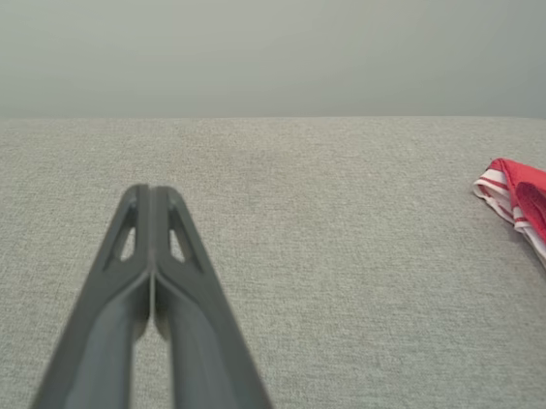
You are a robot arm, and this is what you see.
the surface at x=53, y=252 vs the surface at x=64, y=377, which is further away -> the surface at x=53, y=252
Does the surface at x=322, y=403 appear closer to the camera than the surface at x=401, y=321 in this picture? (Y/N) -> Y
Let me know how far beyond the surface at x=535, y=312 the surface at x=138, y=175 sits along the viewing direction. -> about 6.4 cm
